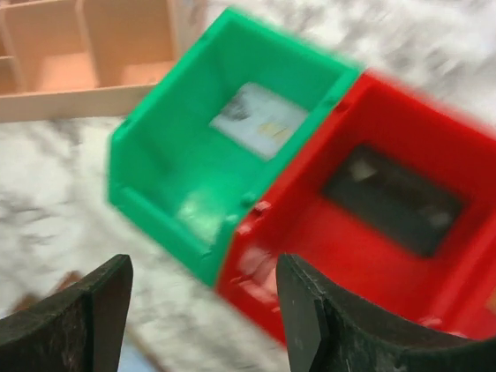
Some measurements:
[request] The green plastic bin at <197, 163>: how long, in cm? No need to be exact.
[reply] Along its longest axis, the green plastic bin at <197, 163> measures 18 cm.
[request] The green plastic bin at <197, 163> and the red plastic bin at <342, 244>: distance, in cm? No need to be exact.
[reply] A string stretched from the green plastic bin at <197, 163> to the red plastic bin at <342, 244> would measure 14 cm.
